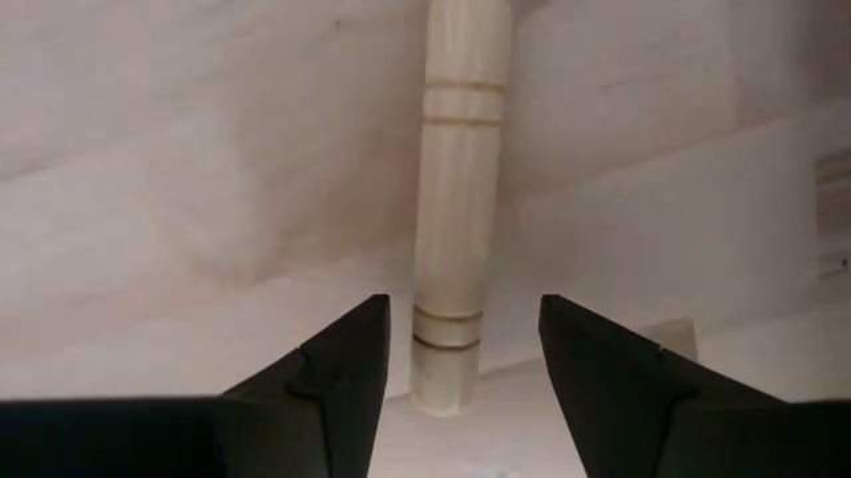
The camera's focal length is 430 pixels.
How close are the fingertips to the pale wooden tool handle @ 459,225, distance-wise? 2.7 centimetres
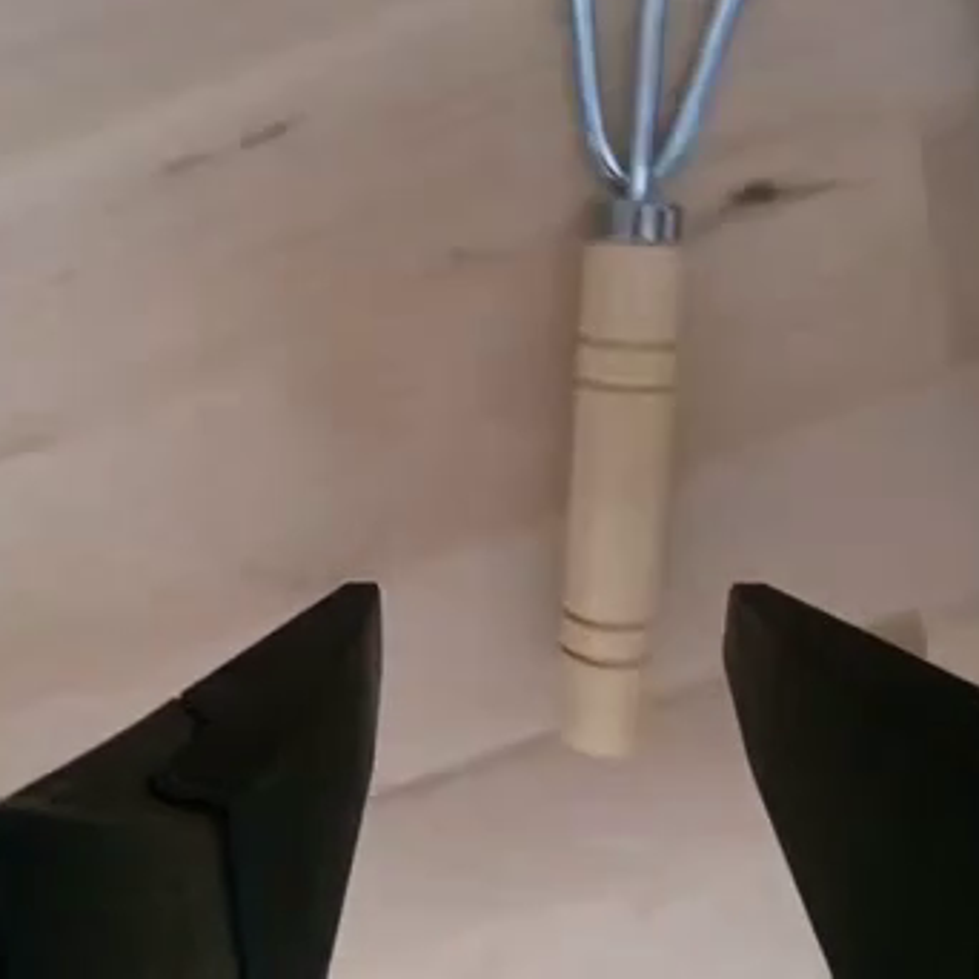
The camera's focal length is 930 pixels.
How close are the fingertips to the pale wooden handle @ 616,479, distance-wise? 5.8 centimetres
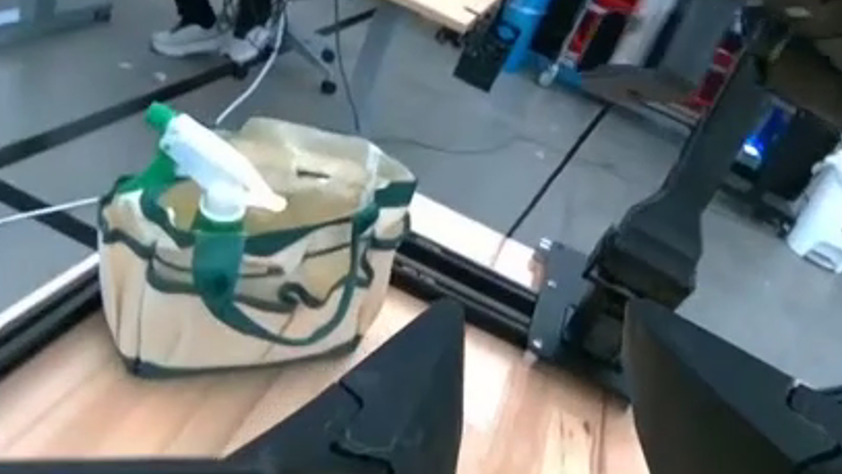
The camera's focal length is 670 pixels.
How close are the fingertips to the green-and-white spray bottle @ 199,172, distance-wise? 34.6 centimetres
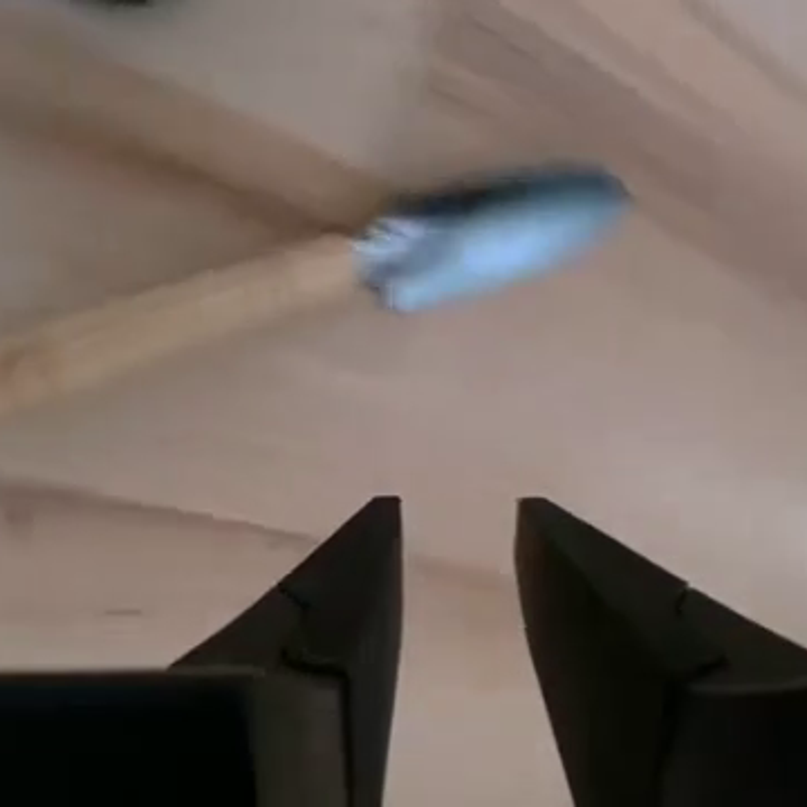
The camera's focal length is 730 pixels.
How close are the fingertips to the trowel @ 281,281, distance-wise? 7.5 centimetres
